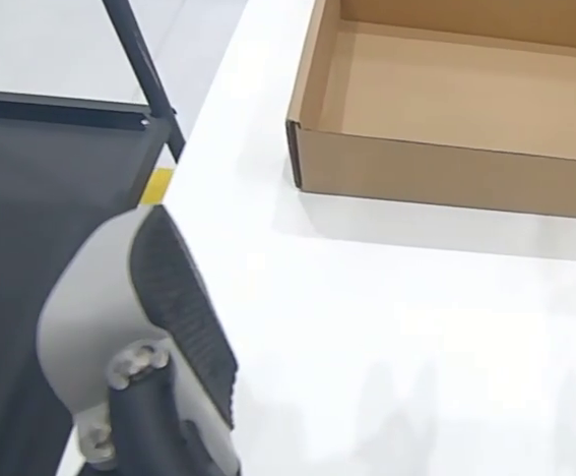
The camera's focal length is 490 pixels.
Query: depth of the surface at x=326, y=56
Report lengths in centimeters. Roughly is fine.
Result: about 38 centimeters
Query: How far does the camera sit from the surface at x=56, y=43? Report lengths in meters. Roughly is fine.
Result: about 1.33 meters
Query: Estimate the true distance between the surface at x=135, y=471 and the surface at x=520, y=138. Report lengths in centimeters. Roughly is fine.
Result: about 37 centimeters
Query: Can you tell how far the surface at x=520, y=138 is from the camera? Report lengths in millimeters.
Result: about 361 millimeters
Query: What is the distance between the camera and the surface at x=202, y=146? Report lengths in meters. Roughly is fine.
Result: about 0.37 meters
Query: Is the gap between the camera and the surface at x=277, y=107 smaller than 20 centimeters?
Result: no
